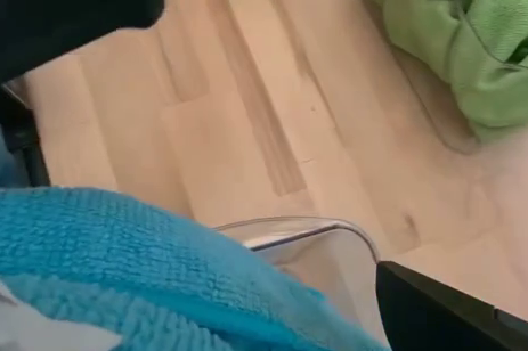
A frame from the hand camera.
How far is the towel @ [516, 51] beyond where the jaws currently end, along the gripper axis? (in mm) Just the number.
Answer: 213
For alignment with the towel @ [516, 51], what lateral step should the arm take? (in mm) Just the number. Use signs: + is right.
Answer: 198
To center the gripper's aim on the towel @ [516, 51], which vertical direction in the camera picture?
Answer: up
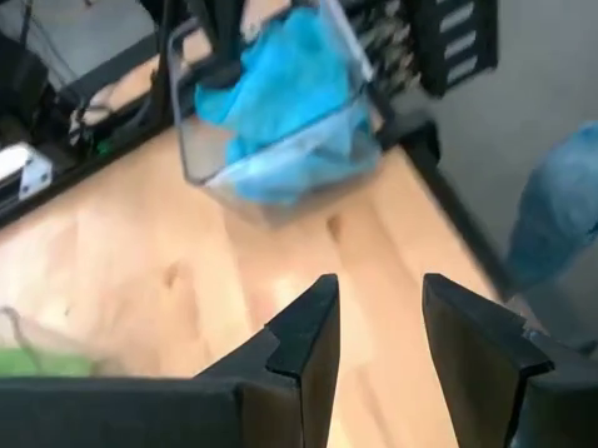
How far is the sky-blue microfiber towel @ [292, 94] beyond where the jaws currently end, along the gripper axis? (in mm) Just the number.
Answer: 234
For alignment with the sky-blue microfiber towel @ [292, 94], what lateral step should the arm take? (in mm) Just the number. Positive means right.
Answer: -51
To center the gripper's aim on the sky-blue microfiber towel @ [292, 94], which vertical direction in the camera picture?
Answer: up
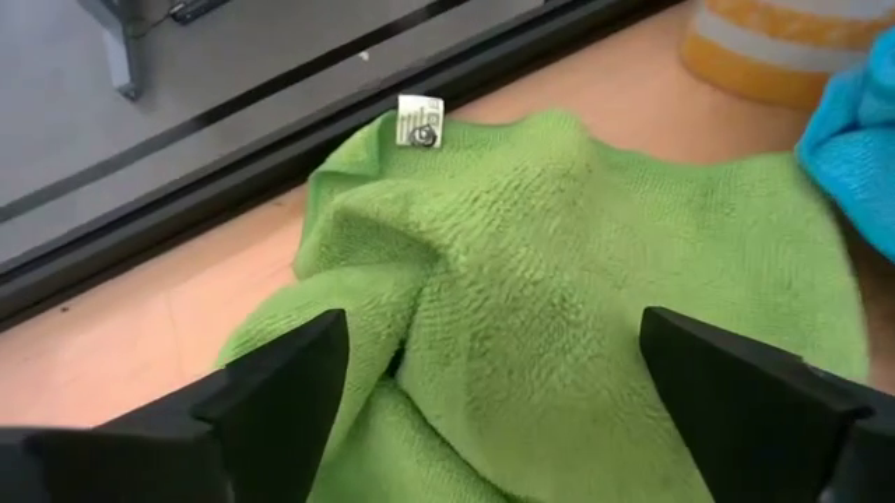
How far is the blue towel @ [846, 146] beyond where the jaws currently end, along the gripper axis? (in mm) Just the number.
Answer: 56
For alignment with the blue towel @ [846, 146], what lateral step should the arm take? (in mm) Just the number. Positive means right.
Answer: 121
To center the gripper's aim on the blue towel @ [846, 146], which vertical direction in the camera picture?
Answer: up
